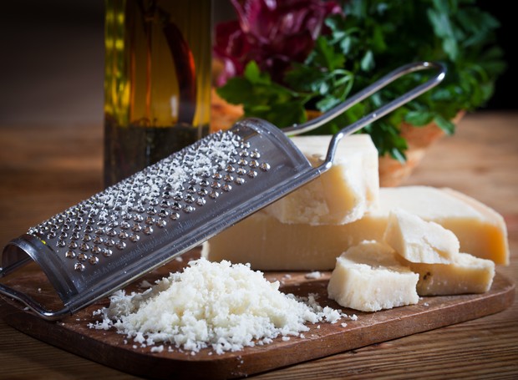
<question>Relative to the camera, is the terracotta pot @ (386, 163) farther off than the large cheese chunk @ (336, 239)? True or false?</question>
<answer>true</answer>
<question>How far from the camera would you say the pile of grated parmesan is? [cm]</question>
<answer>53.4</answer>
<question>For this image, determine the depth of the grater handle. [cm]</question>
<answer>62.8</answer>
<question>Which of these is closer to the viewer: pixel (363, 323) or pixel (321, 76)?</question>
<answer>pixel (363, 323)</answer>
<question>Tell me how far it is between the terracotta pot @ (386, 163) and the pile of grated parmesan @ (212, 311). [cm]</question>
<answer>25.0</answer>
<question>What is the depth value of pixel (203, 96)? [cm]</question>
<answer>69.6</answer>
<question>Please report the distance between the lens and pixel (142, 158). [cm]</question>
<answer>68.5</answer>
